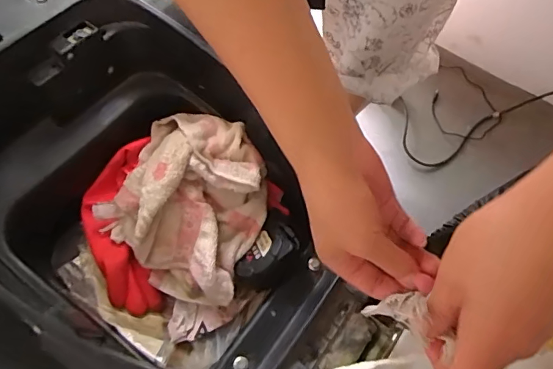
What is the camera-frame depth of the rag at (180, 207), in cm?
54.8
